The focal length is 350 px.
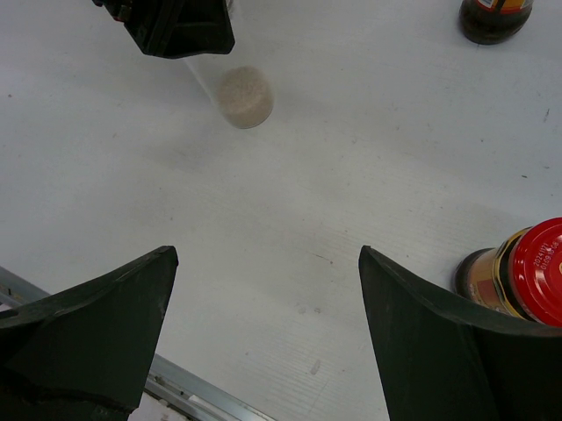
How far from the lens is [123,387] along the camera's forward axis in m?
0.100

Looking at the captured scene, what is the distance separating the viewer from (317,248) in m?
0.347

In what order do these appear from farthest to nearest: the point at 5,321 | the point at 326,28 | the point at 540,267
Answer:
the point at 326,28
the point at 540,267
the point at 5,321

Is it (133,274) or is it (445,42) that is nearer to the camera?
(133,274)

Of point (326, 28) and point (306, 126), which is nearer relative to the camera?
point (306, 126)

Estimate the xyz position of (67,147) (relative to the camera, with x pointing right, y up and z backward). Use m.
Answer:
(-0.280, 0.089, -0.445)

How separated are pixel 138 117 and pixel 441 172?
36.2 centimetres

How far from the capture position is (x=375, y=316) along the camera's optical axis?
0.124 m

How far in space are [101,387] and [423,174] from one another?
0.330m

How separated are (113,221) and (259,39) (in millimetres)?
285

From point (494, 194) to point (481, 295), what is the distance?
0.127 metres

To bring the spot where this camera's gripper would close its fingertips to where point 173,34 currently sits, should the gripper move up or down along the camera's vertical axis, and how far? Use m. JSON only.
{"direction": "up", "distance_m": 0.134}

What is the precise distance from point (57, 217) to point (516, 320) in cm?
47.7

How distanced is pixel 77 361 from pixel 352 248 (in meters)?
0.287

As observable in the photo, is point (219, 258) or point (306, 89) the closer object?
point (219, 258)

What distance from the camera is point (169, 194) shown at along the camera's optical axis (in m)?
0.397

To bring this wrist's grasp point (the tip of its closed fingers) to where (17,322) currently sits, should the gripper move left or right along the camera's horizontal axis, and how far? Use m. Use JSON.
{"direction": "left", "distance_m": 0.046}

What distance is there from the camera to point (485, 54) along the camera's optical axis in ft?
1.191

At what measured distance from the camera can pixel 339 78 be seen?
39.1 cm

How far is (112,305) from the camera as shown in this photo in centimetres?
9.3

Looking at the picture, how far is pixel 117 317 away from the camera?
96 mm

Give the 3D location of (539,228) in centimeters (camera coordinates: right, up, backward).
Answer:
(14.5, -0.7, -19.0)

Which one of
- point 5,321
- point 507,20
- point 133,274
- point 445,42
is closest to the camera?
point 5,321

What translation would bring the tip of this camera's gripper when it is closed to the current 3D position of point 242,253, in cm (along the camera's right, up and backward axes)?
(-3.4, -2.3, -21.2)

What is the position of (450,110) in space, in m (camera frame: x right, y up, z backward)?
(0.176, 0.109, -0.356)

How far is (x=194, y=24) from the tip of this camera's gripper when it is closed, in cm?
17.1

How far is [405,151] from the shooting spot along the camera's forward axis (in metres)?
0.354
